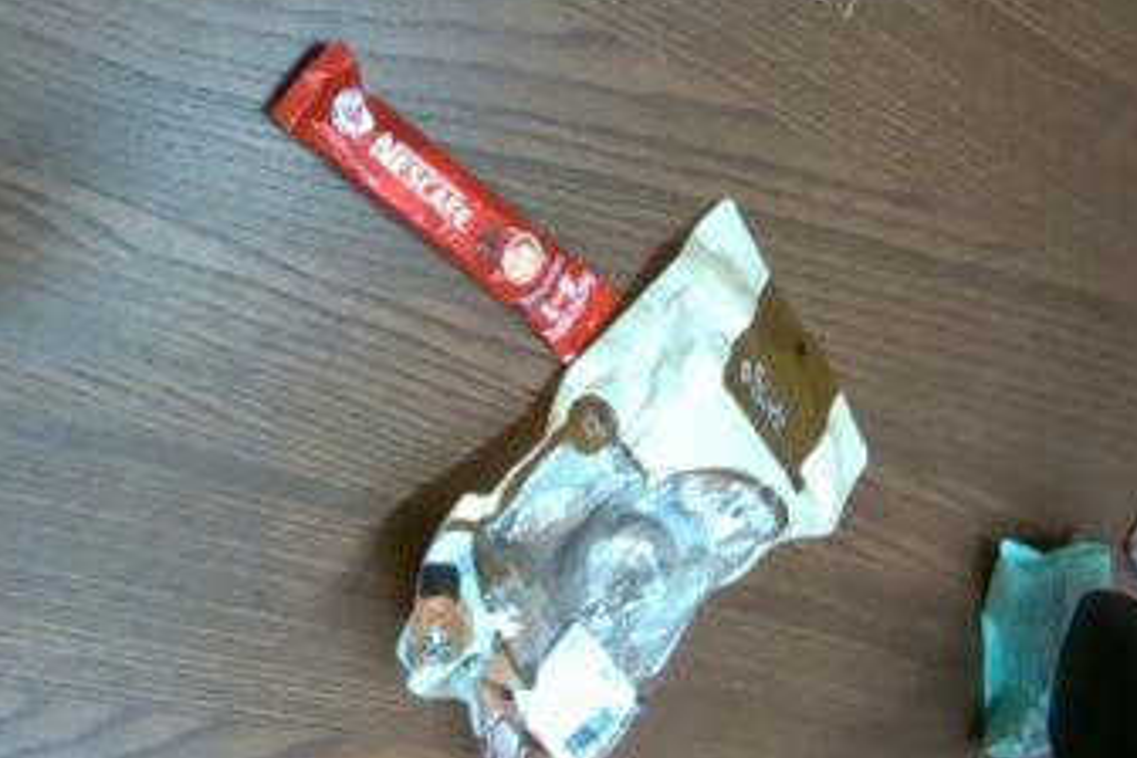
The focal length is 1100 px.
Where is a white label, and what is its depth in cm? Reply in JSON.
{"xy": [580, 698], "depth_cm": 41.7}
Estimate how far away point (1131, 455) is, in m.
0.600
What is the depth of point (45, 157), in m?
0.336
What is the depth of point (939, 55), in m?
0.497
